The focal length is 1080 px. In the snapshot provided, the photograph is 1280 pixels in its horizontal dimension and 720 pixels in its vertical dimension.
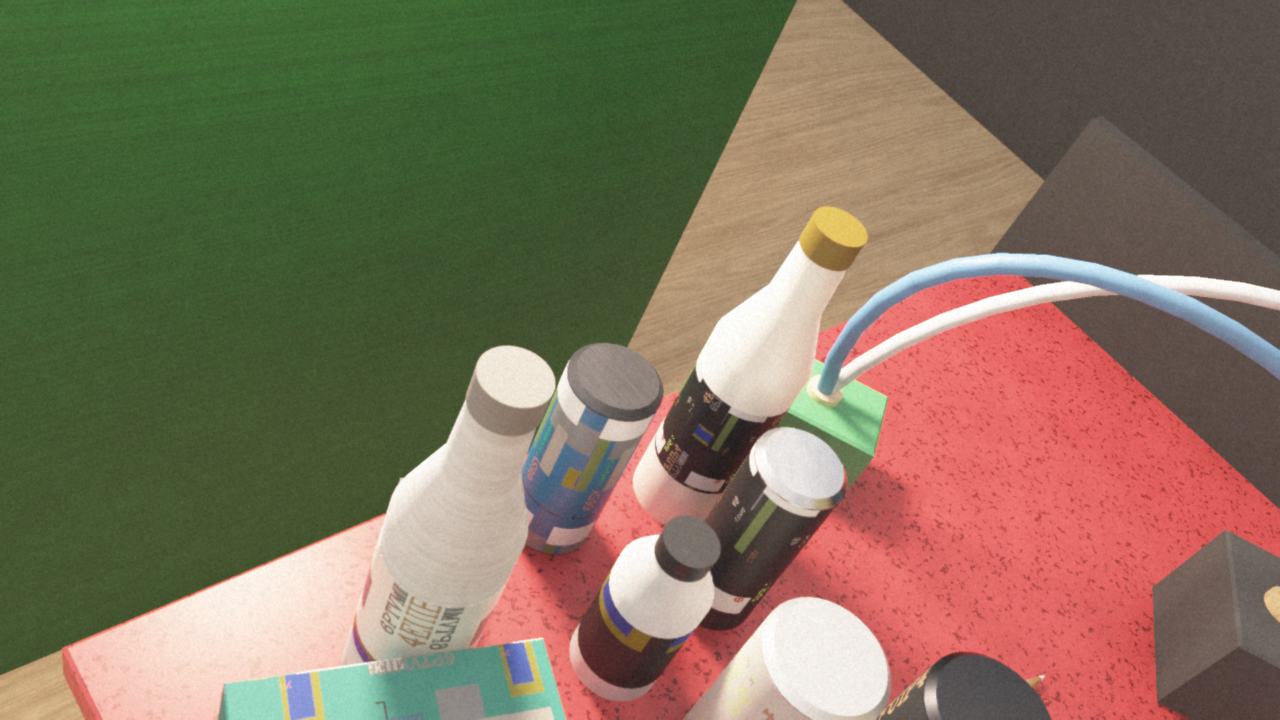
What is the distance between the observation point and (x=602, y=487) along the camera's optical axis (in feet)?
1.923

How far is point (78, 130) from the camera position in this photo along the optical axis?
72.5 cm

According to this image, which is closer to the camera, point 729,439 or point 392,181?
point 729,439

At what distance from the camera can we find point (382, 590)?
46.7 centimetres

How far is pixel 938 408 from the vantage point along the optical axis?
0.850 m

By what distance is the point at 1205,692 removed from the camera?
27.38 inches

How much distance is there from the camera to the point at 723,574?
595 mm

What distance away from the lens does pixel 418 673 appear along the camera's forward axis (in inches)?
18.54

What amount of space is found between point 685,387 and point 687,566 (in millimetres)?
144

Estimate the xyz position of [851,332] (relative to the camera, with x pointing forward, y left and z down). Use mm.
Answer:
(648, -127, -17)

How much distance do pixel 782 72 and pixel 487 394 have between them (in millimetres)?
2448

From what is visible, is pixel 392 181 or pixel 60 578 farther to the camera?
pixel 60 578

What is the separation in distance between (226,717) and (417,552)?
100mm

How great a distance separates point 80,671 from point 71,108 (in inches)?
15.43

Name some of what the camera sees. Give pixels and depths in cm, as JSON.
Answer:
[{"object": "can", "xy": [769, 518], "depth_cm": 55.6}]

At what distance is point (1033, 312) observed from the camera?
39.12 inches

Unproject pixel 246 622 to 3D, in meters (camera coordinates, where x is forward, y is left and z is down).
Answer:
(0.542, 0.198, 0.132)

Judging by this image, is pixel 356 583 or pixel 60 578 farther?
pixel 60 578
